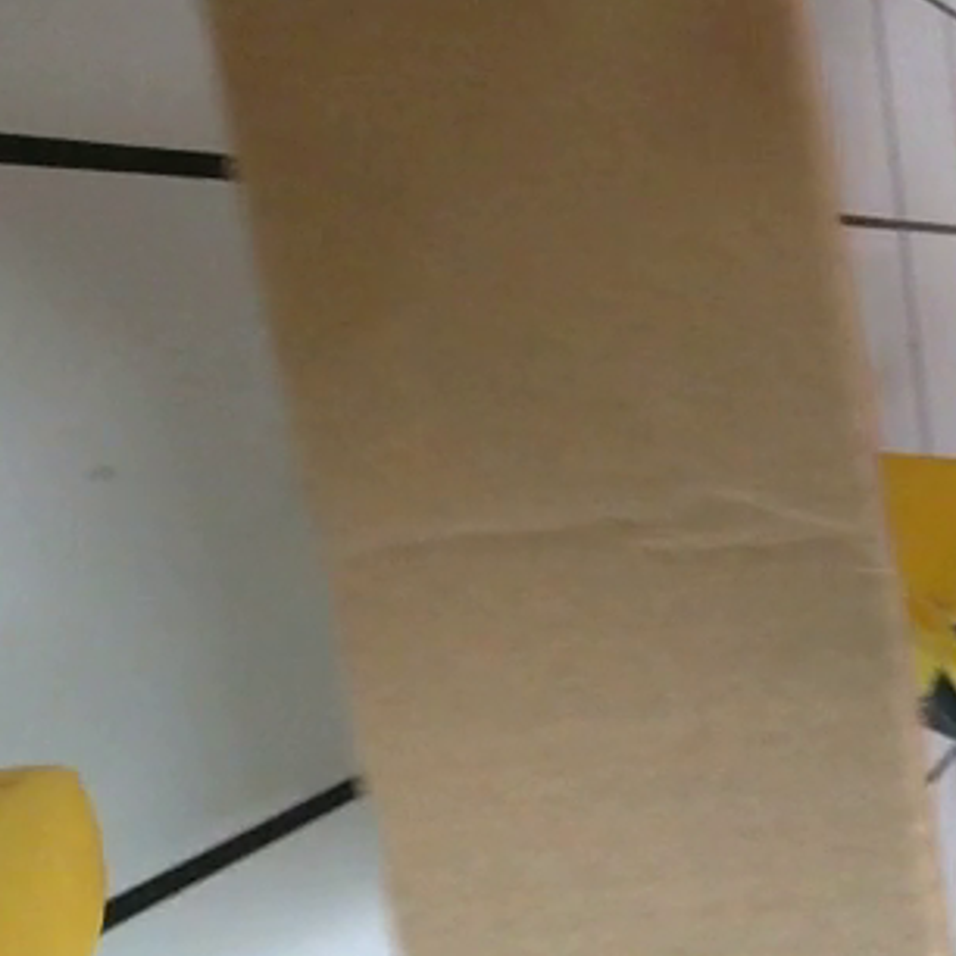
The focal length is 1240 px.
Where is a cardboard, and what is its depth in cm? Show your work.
Pixel: (513, 51)
Endpoints: (315, 515), (873, 420)
Apparent size = √((873 - 315)² + (515 - 420)²) = 566 px
Physical size ≈ 5.9 cm
Distance from the camera = focal length × physical size / apparent size = 1240 × 5.9 / 566 = 12.9 cm
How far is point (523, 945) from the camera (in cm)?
13.9
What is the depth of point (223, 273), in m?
0.19
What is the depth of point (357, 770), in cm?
20.1
